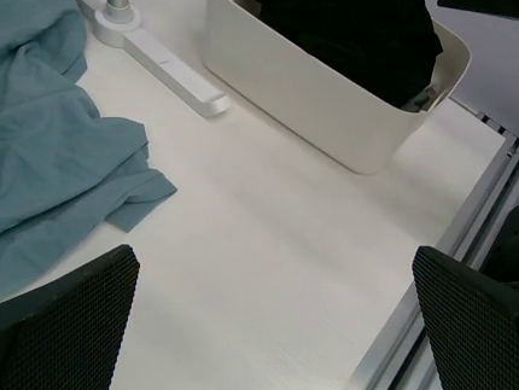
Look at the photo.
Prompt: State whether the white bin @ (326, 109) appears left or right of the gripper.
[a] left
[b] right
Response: b

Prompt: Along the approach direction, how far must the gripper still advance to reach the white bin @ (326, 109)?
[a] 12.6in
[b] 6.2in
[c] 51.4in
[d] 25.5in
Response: a

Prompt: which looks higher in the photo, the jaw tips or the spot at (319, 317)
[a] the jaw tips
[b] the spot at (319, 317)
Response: a

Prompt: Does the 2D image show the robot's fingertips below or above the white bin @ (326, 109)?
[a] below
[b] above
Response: a

